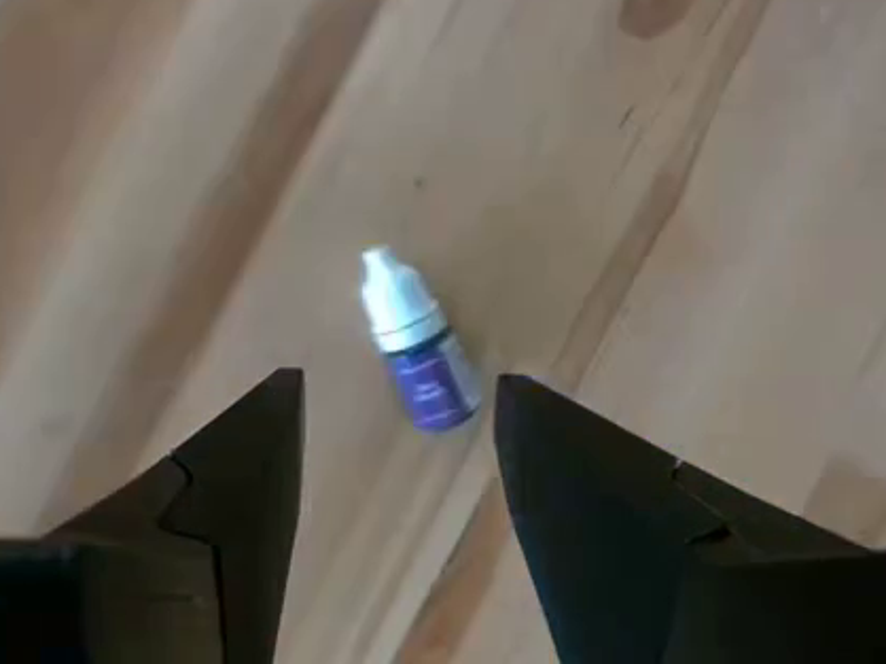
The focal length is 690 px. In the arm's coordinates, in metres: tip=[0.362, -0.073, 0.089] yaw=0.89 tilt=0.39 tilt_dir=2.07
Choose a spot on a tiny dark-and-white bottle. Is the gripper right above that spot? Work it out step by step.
Tiny dark-and-white bottle: at (414, 342)
Where the gripper would land: (340, 360)
Offset right in the picture ≈ 0.017 m
Offset up in the picture ≈ 0.006 m
Picture right, in the arm's axes = (cos(yaw), sin(yaw)) = (cos(0.89), sin(0.89)) = (0.629, 0.777)
Picture up, in the arm's axes = (-sin(yaw), cos(yaw)) = (-0.777, 0.629)
Move = offset right · picture right + offset up · picture up = 0.017 · (0.629, 0.777) + 0.006 · (-0.777, 0.629) = (0.006, 0.017) m
Target = tip + move = (0.362, -0.073) + (0.006, 0.017) = (0.368, -0.056) m
Distance to move = √(0.006² + 0.017²) = 0.018 m
Lined up (within 0.02 m)? 0.018 < 0.02, so yes
